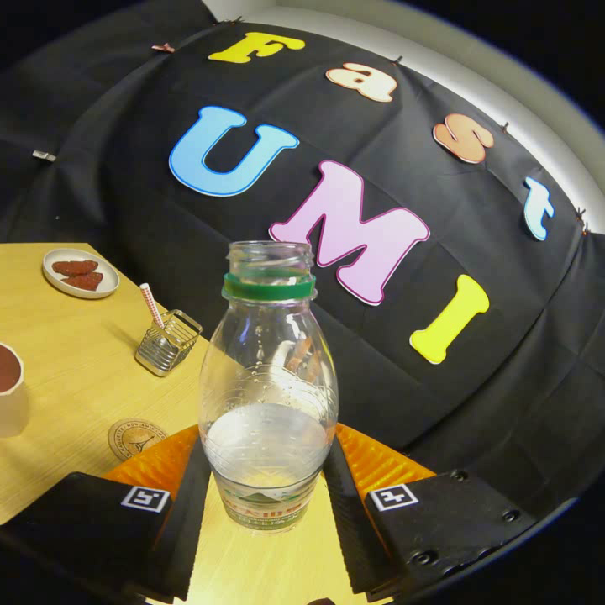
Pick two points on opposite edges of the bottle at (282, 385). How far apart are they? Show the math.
Physical size ≈ 5.4 cm
Edge pixels: (199, 384), (337, 387)
Apparent size = √((337 − 199)² + (387 − 384)²) = 138 px
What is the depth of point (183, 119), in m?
0.617
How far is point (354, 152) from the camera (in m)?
0.605
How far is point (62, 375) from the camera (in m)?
0.331
